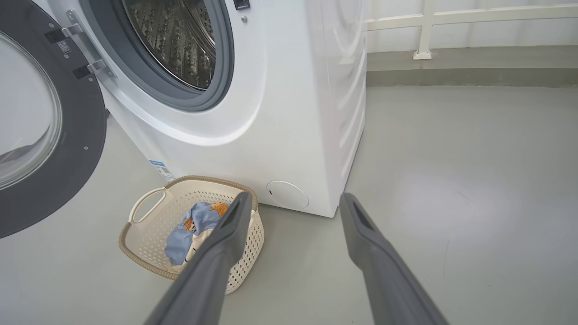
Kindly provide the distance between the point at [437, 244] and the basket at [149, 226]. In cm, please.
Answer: 63.1 centimeters
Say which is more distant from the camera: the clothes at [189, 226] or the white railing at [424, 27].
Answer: the white railing
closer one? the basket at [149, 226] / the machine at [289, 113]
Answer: the machine
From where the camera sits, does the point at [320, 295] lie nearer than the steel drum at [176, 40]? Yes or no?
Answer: yes
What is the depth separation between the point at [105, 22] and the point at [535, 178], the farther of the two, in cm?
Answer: 7.6 centimeters
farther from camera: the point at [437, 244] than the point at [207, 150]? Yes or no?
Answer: no
